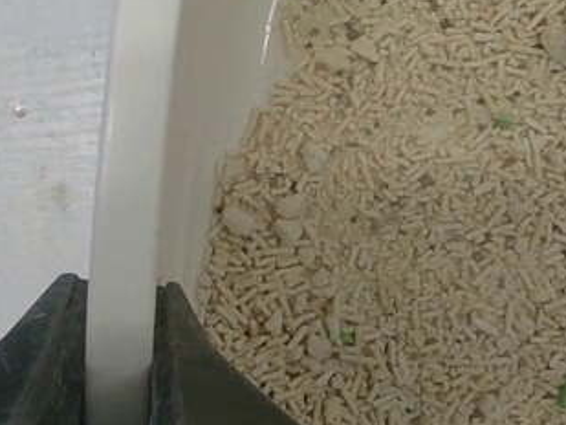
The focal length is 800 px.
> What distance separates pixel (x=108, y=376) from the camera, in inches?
4in
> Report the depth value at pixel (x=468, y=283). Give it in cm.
22cm
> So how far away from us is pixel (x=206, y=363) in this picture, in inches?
4in
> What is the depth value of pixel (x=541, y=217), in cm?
22cm
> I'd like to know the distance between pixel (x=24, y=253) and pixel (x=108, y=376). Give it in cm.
17cm
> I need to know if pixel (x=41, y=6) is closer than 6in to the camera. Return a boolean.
False
